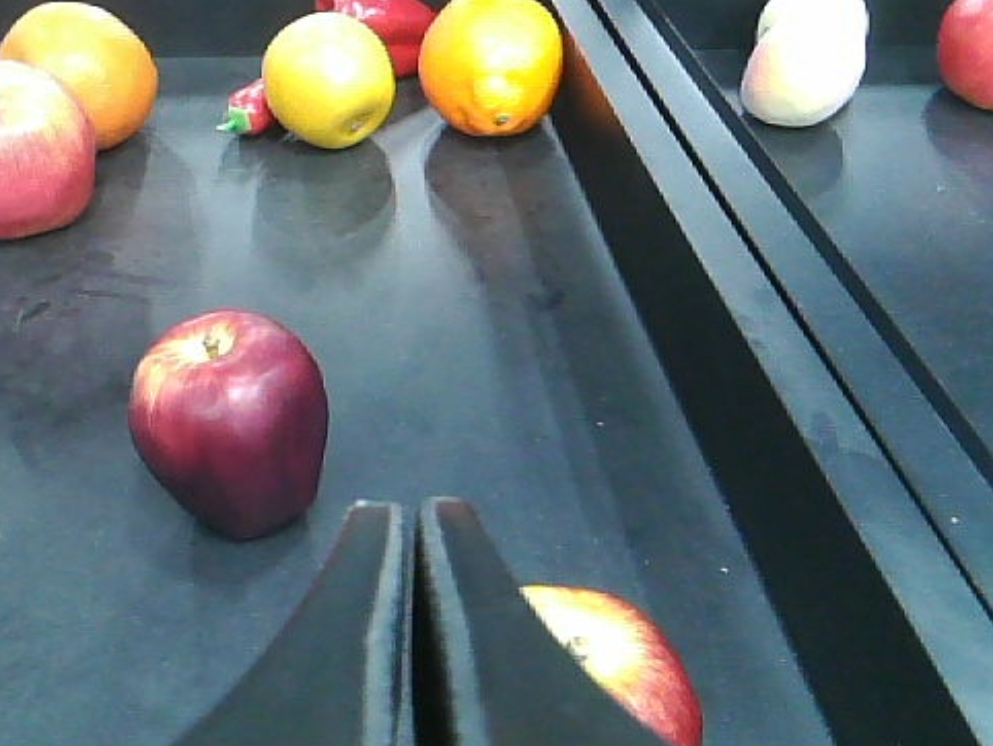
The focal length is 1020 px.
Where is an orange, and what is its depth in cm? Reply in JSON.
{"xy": [493, 48], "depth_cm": 62.8}
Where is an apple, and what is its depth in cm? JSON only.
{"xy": [3, 141], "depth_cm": 52.6}
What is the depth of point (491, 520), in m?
0.415
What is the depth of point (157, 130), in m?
0.690
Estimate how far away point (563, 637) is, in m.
0.285
